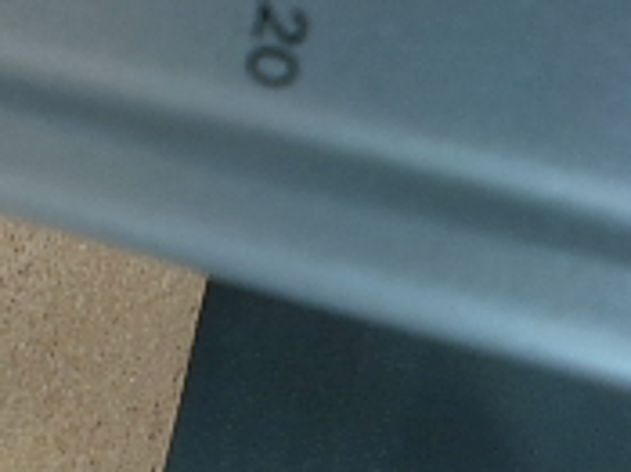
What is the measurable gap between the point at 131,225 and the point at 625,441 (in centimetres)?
38.1

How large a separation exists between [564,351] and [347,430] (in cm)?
39.4

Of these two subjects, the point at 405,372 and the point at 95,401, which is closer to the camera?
the point at 95,401

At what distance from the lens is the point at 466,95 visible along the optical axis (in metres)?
0.056

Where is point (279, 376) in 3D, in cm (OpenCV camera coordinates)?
(-1.4, 5.7, 44.9)

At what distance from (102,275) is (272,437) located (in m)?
0.141

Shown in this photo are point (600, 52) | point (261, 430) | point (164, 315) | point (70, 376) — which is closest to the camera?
point (600, 52)

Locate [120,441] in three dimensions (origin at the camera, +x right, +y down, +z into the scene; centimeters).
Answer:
(-7.0, 7.4, 40.6)

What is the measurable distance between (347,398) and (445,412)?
1.55 inches

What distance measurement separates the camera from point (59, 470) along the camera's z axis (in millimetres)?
358

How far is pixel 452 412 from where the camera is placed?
43.1cm

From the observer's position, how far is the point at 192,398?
0.463m

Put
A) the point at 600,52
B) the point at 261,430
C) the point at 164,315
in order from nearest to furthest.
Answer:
the point at 600,52, the point at 164,315, the point at 261,430

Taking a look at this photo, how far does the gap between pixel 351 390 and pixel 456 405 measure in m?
0.042

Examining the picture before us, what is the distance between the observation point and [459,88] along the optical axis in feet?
0.182

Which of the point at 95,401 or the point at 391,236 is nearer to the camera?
the point at 391,236

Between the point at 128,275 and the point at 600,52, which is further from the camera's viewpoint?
the point at 128,275

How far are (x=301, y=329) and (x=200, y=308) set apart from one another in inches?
1.67

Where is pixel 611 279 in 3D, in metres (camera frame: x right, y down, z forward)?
(0.015, 0.002, 0.056)

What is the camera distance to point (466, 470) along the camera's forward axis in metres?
0.435

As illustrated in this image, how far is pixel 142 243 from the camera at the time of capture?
0.062 m

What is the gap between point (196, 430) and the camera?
18.33 inches

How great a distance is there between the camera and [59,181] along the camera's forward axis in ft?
0.199
